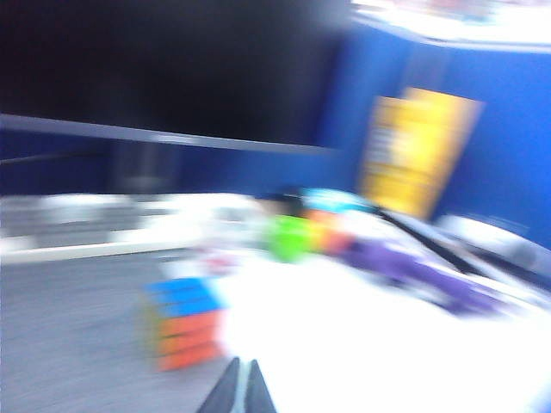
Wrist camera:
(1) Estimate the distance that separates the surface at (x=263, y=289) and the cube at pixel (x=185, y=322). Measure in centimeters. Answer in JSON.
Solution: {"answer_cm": 23}
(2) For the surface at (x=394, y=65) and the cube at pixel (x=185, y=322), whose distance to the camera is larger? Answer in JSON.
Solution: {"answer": "surface at (x=394, y=65)"}
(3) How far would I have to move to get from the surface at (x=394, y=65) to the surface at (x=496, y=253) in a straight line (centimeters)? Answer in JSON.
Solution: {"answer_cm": 51}
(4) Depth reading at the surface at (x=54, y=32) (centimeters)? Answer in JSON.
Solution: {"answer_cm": 44}
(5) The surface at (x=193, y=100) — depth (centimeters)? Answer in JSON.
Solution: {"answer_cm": 57}
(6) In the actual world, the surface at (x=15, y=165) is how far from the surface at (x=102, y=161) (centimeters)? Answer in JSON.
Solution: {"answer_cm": 12}
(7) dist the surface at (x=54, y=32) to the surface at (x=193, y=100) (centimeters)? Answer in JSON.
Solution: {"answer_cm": 18}
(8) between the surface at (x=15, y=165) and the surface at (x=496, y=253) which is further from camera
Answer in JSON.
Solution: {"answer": "surface at (x=496, y=253)"}
